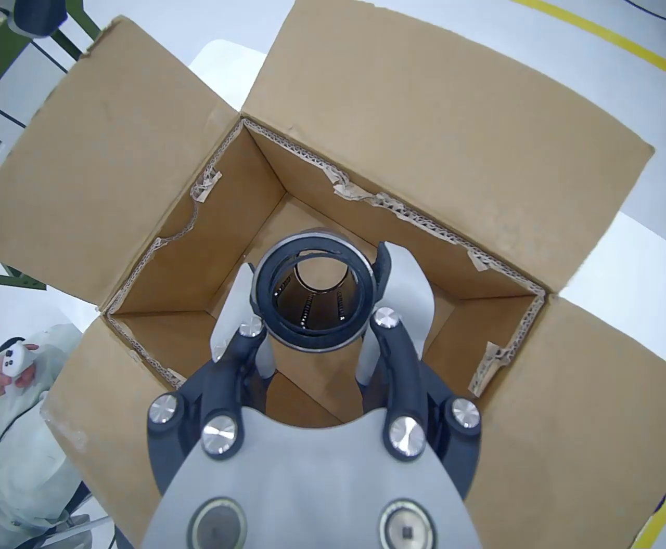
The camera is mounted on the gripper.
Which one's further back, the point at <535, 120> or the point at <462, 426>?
point at <535, 120>
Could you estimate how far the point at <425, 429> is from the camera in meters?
0.061
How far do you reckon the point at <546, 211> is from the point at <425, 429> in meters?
0.179
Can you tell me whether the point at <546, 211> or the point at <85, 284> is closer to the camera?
point at <546, 211>
